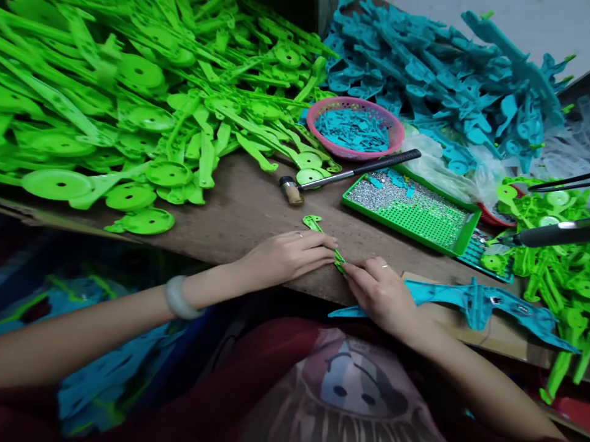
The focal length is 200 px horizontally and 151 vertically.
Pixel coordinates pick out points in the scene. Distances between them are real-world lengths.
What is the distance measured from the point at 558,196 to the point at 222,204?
1.987 ft

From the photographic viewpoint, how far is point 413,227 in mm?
308

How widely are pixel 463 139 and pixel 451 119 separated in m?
0.070

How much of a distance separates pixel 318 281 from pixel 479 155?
0.416 meters

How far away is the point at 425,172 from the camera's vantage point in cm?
29.8

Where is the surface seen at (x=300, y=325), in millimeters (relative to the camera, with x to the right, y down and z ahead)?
(11, 226, 344)

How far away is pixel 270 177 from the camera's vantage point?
1.200ft

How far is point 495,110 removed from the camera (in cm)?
33.7

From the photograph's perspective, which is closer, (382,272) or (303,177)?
(382,272)

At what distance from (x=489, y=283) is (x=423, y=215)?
0.217 meters

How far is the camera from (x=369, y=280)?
0.739 ft

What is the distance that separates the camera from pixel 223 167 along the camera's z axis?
37.9 centimetres

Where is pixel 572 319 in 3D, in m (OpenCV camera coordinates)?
(0.491, 0.242, 0.218)

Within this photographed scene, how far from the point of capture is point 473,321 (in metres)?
0.235

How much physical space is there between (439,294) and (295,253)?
23.9cm

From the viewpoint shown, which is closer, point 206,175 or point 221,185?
point 206,175

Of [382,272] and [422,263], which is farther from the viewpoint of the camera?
[422,263]

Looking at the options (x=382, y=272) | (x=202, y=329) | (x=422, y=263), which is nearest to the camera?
(x=382, y=272)

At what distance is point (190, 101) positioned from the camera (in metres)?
0.355

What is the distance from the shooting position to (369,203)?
1.060 ft

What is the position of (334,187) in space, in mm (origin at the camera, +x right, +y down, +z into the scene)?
(71, -80, 356)

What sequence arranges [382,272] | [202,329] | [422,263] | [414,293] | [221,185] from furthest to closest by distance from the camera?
1. [202,329]
2. [221,185]
3. [422,263]
4. [414,293]
5. [382,272]

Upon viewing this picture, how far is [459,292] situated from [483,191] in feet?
0.783
